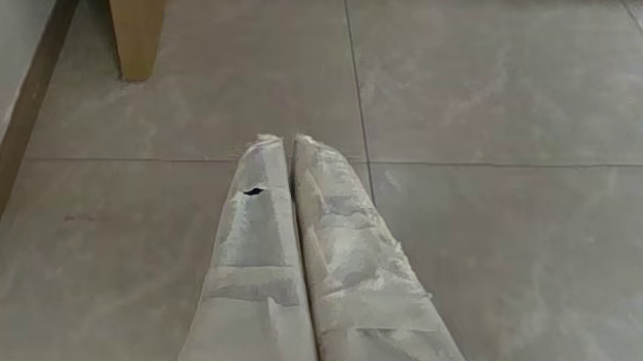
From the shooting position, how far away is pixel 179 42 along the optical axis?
1.382 m

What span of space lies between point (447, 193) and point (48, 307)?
652 millimetres

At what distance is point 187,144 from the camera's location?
1169 millimetres

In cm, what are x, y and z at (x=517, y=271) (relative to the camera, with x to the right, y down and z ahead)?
(28.3, 13.6, 104.0)

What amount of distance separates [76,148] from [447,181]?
640 mm

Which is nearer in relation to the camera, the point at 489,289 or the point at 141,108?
the point at 489,289

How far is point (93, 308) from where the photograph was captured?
3.024 feet

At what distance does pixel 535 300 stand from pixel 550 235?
0.132m

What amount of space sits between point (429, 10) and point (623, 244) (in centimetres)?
67.1

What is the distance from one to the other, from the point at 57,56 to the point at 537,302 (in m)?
0.986

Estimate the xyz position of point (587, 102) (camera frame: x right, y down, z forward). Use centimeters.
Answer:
(48.6, -14.3, 133.3)

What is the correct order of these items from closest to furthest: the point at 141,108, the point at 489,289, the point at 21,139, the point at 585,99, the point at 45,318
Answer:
the point at 45,318
the point at 489,289
the point at 21,139
the point at 141,108
the point at 585,99

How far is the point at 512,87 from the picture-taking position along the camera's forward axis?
1348mm

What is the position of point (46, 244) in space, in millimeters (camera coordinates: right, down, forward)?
(-425, 99, 988)

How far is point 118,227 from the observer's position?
1028mm

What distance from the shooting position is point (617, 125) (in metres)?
1.291

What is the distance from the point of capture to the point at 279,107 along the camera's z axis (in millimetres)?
1260

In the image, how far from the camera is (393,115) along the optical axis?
1.265 meters

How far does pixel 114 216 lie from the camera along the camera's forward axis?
104.1 cm

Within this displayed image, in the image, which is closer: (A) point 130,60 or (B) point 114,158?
(B) point 114,158

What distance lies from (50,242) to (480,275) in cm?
65.1

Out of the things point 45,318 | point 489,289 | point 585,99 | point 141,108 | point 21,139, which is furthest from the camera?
point 585,99
